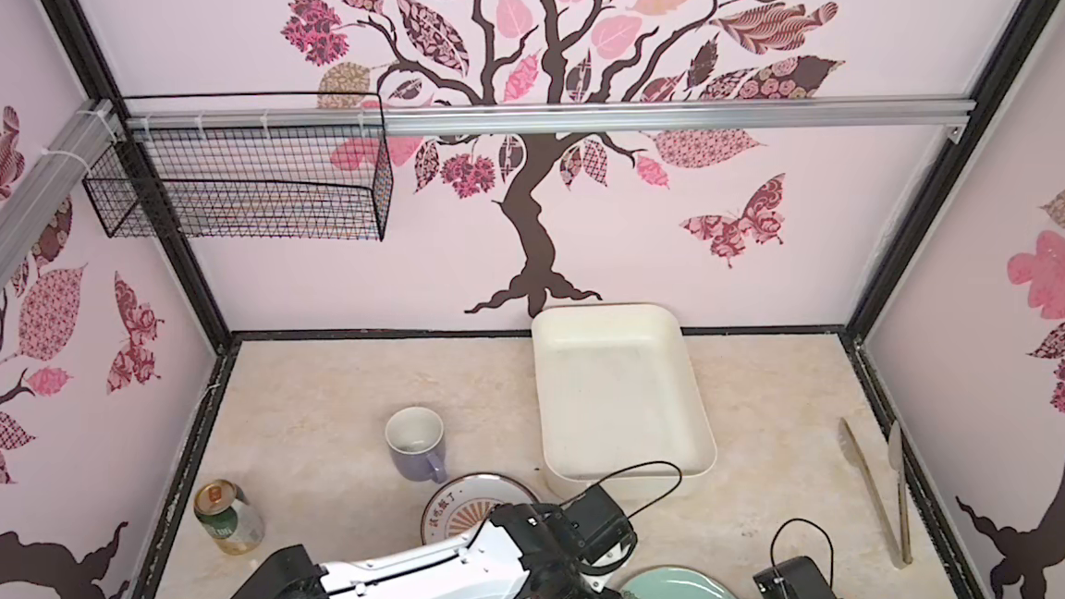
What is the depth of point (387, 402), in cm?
114.1
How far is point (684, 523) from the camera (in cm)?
99.5
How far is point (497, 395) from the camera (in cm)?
114.1
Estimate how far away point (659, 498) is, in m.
0.79
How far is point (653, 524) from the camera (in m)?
0.99
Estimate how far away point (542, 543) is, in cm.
60.5
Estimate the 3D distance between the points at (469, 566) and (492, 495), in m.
0.45
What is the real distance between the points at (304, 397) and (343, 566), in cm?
71.1
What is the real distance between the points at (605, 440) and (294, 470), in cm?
49.3
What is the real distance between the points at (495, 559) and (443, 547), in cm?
4.7
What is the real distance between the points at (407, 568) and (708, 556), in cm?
58.2
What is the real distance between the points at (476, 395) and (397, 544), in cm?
29.6
